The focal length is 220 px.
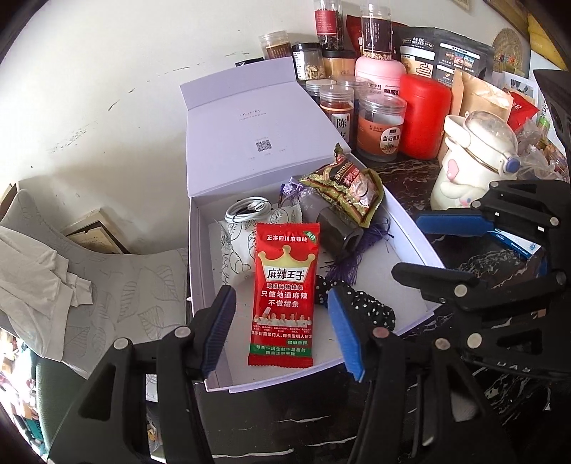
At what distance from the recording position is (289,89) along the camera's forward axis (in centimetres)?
35.6

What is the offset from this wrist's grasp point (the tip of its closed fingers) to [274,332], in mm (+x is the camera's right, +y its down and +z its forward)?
(-6, 56, 48)

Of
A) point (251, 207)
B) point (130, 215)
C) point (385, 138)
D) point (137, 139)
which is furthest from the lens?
point (130, 215)

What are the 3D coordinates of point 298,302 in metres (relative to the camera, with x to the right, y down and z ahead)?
(0.015, 0.065, 0.186)

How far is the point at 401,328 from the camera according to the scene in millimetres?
184

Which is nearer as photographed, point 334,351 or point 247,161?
point 334,351

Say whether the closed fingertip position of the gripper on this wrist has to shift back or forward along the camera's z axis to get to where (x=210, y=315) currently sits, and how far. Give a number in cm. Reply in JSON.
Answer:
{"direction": "back", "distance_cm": 3.9}

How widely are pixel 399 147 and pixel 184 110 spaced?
479 mm

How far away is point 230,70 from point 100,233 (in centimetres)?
69.9

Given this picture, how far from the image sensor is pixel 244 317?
0.700 ft

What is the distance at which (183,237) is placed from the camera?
742 mm

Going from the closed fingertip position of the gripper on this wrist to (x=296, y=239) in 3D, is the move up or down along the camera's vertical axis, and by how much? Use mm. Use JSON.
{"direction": "up", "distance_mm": 26}

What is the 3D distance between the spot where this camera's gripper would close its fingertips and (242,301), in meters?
0.111

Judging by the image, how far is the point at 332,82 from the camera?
338 millimetres

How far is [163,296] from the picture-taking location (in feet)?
1.816

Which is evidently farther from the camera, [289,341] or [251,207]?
[251,207]

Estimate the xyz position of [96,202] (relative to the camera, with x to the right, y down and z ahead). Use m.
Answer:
(-0.624, -0.090, 0.536)

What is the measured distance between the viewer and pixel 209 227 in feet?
0.970

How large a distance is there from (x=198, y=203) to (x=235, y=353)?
0.617ft

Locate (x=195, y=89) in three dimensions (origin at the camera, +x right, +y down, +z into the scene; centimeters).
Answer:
(-16.6, -26.7, 33.3)

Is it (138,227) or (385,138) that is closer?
(385,138)

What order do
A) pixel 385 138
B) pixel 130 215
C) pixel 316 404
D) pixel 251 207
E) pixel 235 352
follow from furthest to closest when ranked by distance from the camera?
pixel 130 215
pixel 385 138
pixel 251 207
pixel 235 352
pixel 316 404

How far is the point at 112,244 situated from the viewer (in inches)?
25.26

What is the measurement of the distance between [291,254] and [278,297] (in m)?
0.041

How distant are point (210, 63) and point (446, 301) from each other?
1.771ft

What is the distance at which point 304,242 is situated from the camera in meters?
0.204

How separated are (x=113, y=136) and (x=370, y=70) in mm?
620
